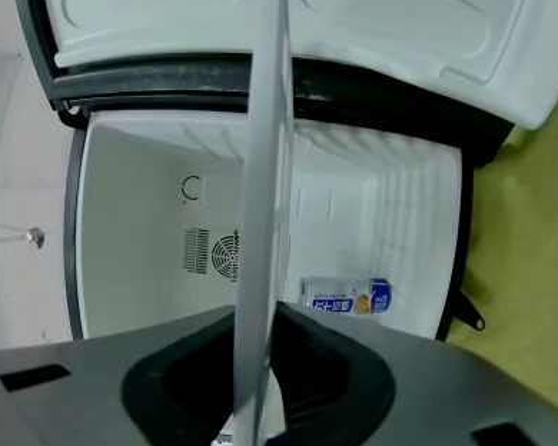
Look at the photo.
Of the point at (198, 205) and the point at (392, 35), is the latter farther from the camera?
No
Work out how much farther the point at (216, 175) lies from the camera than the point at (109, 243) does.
That's about 15.4 cm.
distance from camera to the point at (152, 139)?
Approximately 22.9 cm.
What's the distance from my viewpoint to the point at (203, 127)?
It's roughly 19.4 cm from the lens.
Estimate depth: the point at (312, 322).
Close to 8.7 cm.
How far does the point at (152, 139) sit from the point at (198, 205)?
Around 17.5 cm, point to point.
